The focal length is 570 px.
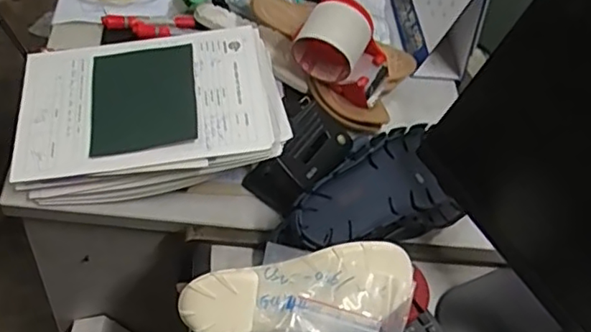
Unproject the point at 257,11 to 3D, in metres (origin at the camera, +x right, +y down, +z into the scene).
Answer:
(-0.057, -0.208, 0.820)

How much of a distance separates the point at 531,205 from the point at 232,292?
1.047ft

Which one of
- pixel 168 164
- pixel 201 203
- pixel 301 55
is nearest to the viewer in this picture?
pixel 168 164

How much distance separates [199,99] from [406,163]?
0.25m

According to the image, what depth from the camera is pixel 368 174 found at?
2.175ft

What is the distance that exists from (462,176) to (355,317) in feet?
0.68

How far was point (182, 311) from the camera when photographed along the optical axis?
0.55 meters

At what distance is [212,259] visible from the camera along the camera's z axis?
0.65m

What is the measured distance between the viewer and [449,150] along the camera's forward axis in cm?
65.3

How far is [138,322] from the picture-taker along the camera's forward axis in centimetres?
90.3

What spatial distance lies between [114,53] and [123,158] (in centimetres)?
18.1

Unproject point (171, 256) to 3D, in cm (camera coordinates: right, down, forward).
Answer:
(-16.5, 12.0, 73.9)

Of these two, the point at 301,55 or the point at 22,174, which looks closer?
the point at 22,174

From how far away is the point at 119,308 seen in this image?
871mm

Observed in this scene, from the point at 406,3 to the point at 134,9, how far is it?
1.385 feet

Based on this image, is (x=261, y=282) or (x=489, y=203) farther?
(x=489, y=203)

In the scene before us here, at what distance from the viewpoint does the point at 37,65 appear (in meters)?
0.72

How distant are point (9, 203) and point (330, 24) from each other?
44.3 centimetres

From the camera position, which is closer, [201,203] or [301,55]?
[201,203]

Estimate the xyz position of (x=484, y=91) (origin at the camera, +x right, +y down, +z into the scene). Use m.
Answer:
(0.177, -0.068, 0.608)

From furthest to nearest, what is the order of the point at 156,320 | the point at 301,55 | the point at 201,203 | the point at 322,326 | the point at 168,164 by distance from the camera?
the point at 156,320, the point at 301,55, the point at 201,203, the point at 168,164, the point at 322,326

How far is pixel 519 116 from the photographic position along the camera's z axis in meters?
0.61

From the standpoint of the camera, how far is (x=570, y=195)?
60.9cm
